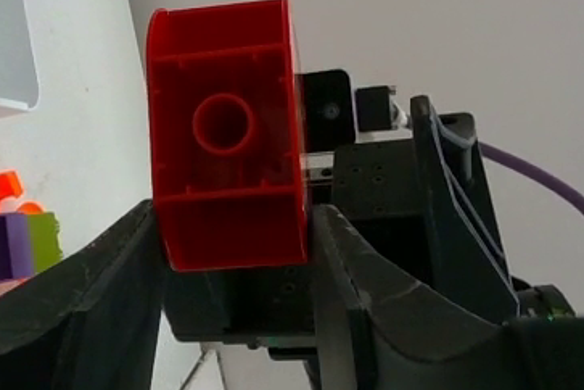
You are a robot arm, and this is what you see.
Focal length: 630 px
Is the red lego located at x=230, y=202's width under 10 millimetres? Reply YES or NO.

NO

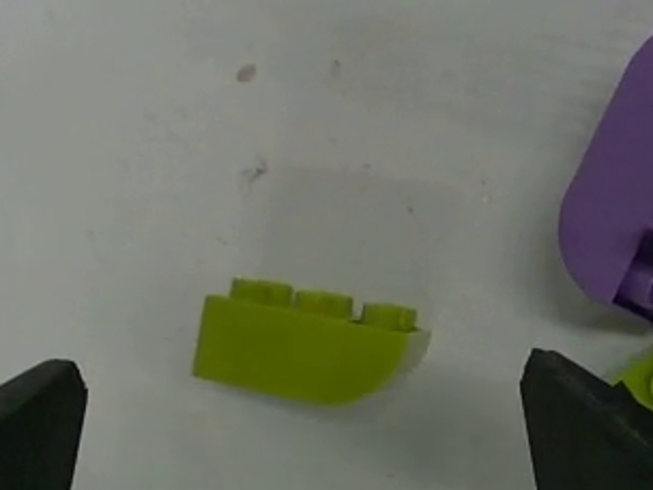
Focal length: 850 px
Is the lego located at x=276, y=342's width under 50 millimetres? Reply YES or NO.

YES

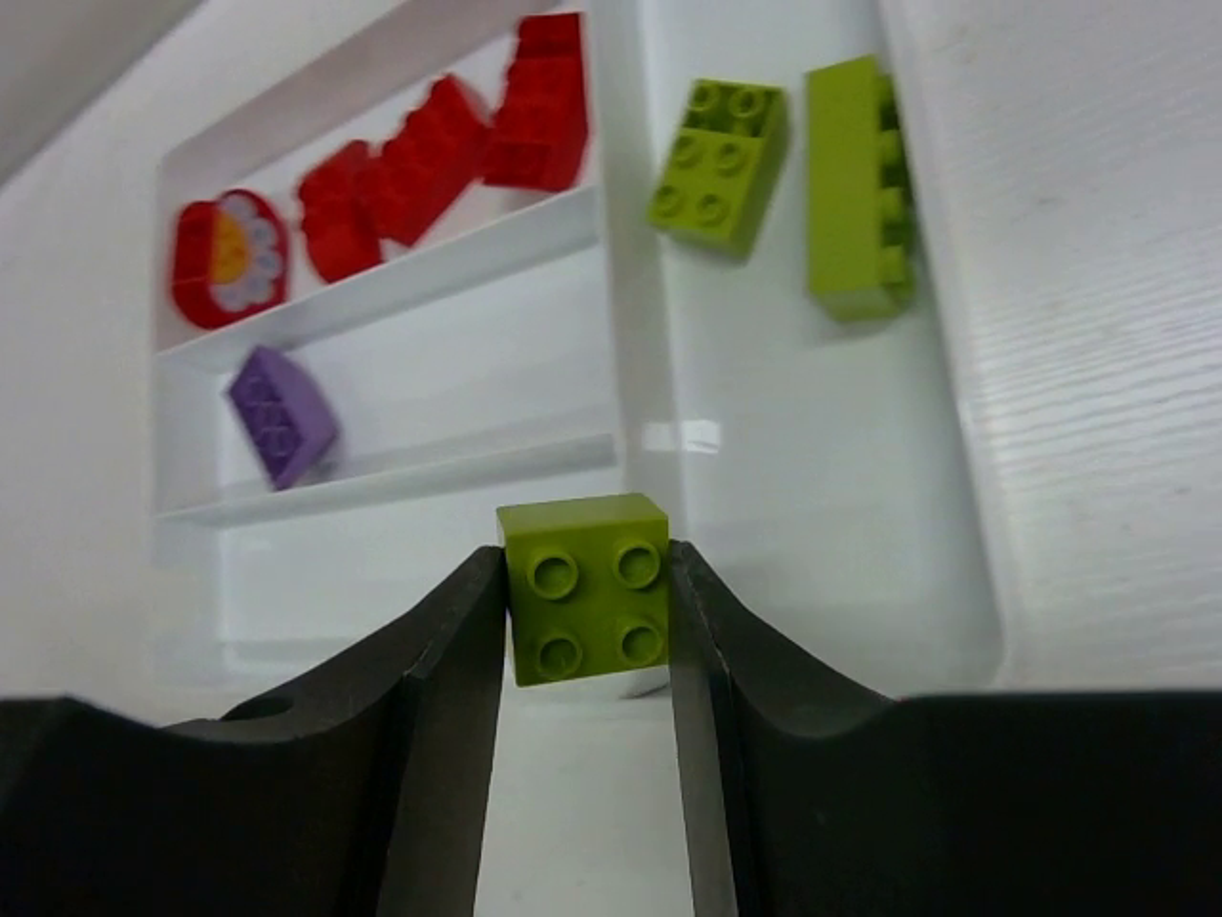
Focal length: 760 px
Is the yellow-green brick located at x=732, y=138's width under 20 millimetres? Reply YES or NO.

NO

